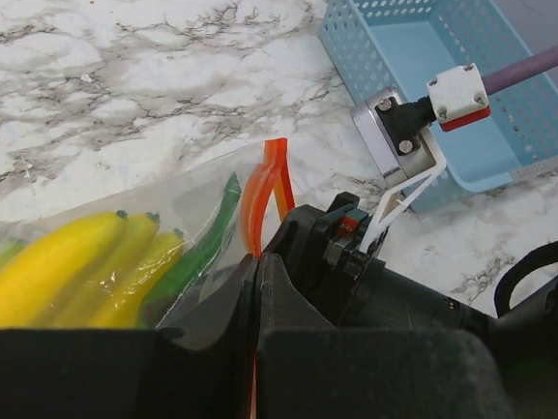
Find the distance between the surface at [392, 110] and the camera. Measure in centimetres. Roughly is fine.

approx. 16 centimetres

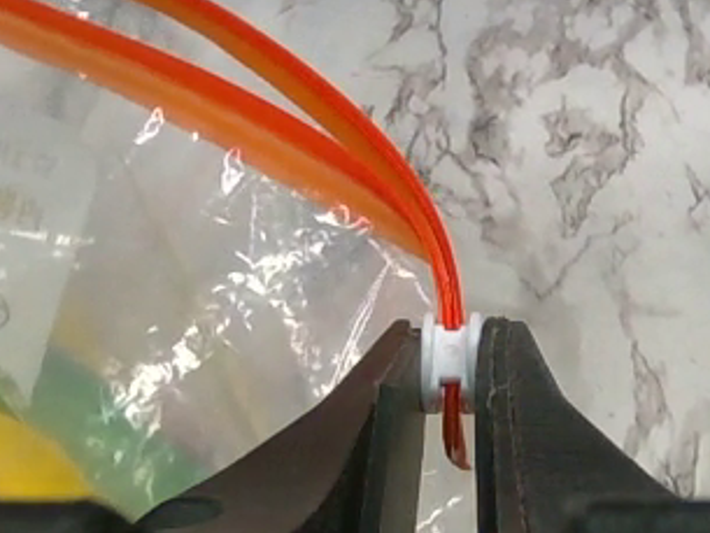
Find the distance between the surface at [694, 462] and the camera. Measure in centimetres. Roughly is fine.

approx. 32 centimetres

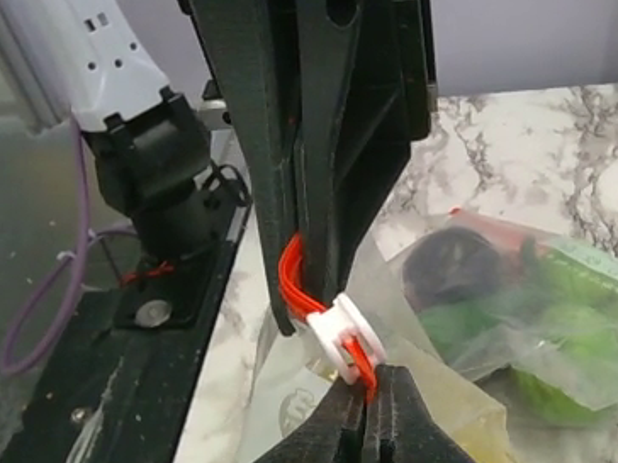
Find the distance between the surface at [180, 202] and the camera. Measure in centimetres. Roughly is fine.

approx. 58 centimetres

